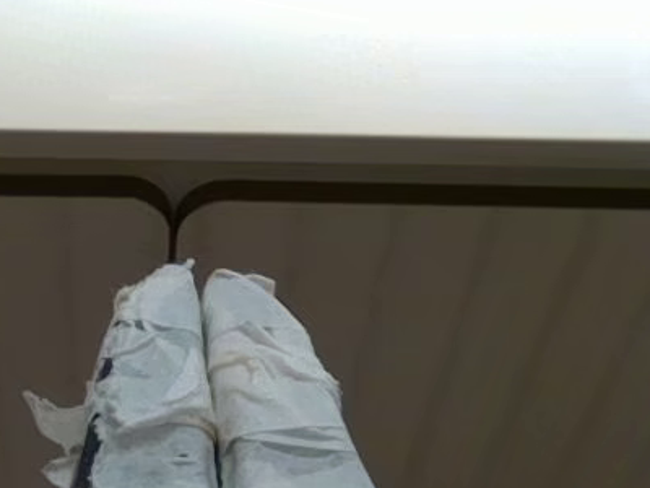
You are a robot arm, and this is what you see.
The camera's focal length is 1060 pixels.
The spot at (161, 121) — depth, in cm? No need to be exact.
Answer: 48 cm.
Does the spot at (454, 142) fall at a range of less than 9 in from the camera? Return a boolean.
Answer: False
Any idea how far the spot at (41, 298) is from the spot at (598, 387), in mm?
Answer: 309 mm.
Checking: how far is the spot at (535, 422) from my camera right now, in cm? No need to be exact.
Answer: 63 cm.
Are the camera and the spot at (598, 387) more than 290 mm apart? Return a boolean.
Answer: True
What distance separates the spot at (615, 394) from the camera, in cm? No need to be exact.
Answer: 62 cm.
